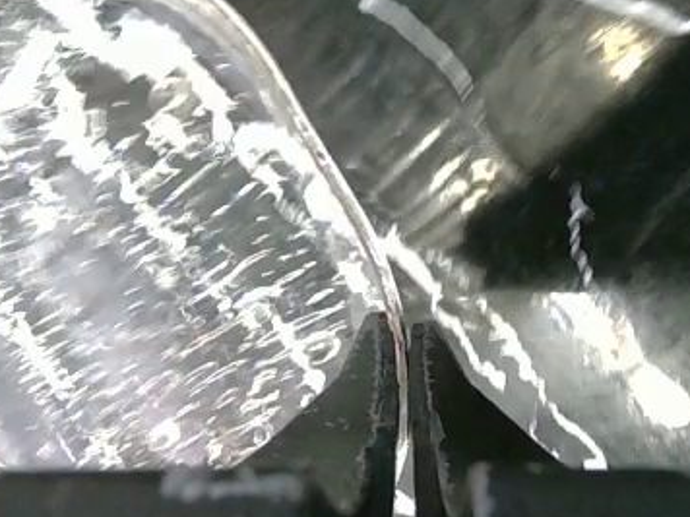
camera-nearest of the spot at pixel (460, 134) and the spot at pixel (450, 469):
the spot at pixel (450, 469)
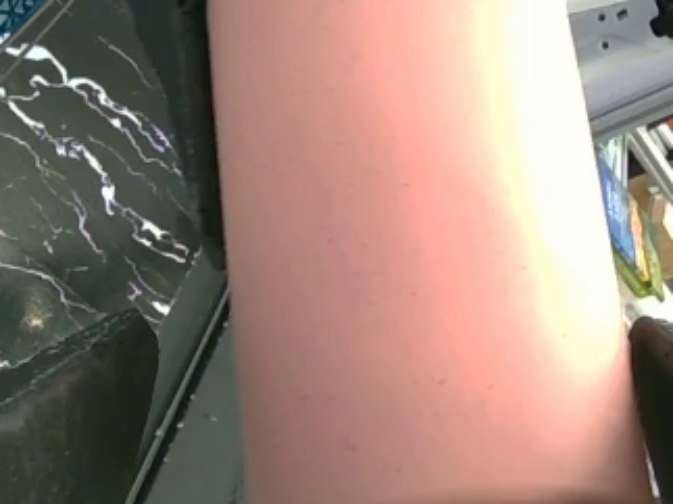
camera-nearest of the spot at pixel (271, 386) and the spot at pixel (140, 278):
the spot at pixel (271, 386)
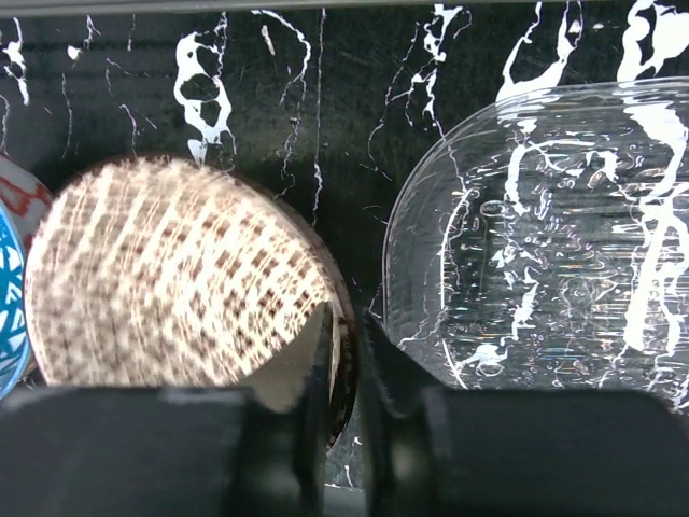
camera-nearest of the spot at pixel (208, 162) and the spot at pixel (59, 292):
the spot at pixel (59, 292)
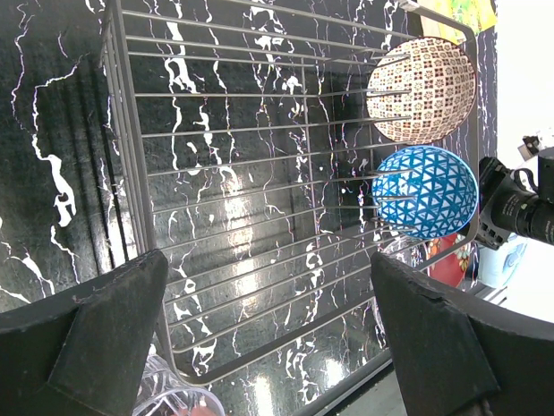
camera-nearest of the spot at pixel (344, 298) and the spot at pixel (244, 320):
the spot at pixel (244, 320)
